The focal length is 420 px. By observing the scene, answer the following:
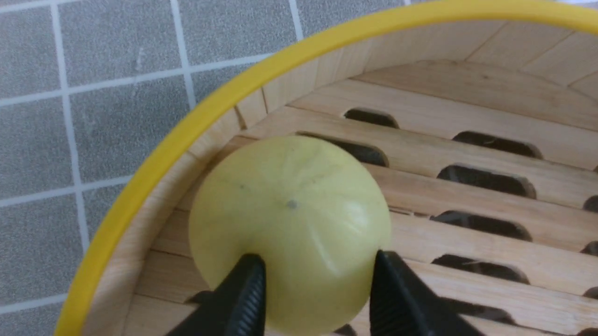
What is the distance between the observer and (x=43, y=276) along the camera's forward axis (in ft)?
0.531

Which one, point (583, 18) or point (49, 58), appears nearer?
point (583, 18)

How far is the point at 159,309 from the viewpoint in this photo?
0.134 meters

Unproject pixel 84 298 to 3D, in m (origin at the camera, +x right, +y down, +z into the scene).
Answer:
(-0.055, 0.032, 0.108)

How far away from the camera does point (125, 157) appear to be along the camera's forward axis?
17.1 cm

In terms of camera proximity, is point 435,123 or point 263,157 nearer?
point 263,157

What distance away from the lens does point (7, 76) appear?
17.4cm

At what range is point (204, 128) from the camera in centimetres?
11.8

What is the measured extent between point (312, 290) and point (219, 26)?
0.421 ft

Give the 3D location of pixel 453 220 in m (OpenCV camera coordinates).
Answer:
(0.052, 0.016, 0.146)

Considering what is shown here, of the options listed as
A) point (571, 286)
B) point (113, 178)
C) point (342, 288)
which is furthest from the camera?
point (113, 178)

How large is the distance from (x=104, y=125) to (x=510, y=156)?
6.16 inches

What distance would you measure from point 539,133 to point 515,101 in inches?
0.55

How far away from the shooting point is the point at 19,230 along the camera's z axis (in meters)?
0.164

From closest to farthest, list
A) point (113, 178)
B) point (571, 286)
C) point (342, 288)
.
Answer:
point (342, 288), point (571, 286), point (113, 178)

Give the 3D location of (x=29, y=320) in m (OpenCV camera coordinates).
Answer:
(-0.102, 0.055, 0.159)

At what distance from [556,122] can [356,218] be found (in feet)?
0.301

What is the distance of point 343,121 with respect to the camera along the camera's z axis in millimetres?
151

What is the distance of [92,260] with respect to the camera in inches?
4.32

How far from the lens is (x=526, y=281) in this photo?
0.471ft

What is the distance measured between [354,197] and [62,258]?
12.1cm
